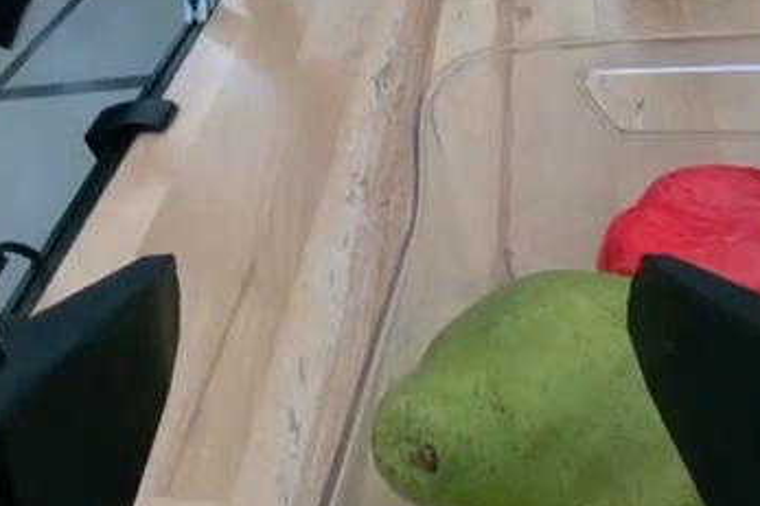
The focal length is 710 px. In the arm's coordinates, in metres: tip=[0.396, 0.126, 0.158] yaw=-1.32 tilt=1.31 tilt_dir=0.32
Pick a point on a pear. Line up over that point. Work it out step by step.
Pear: at (548, 406)
Going straight down, the gripper lands at: (473, 502)
Gap right in the picture ≈ 0.019 m
Gap up in the picture ≈ 0.016 m
Picture right, in the arm's axes = (cos(yaw), sin(yaw)) = (cos(-1.32), sin(-1.32)) = (0.248, -0.969)
Picture up, in the arm's axes = (-sin(yaw), cos(yaw)) = (0.969, 0.248)
Move = gap right * picture right + gap up * picture up = 0.019 * (0.248, -0.969) + 0.016 * (0.969, 0.248) = (0.020, -0.014) m
New position = tip + move = (0.396, 0.126) + (0.020, -0.014) = (0.416, 0.112) m
Length of the move = sqrt(0.020^2 + (-0.014)^2) = 0.024 m
Lined up before moving (within 0.02 m)? 0.024 >= 0.02, so no
